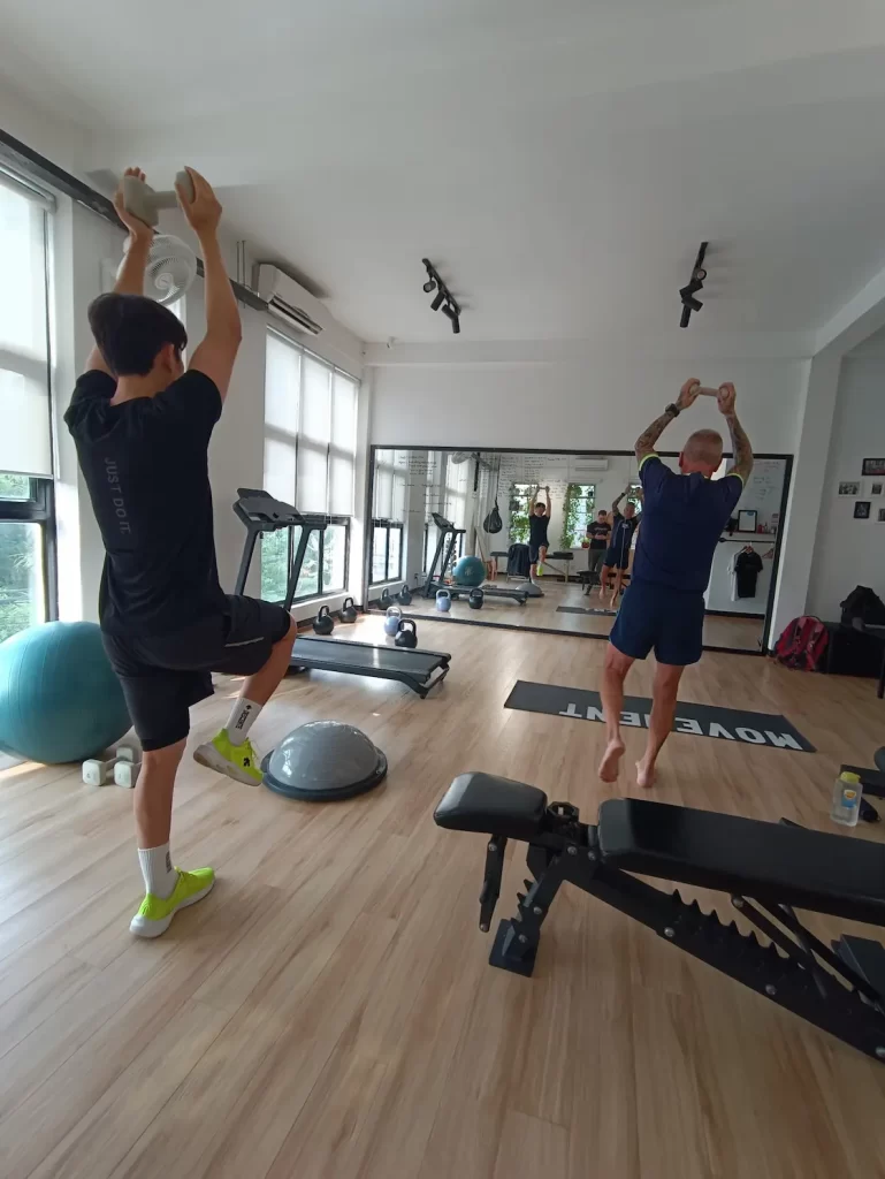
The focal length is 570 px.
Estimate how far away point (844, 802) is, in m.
2.316
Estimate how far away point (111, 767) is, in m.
2.266
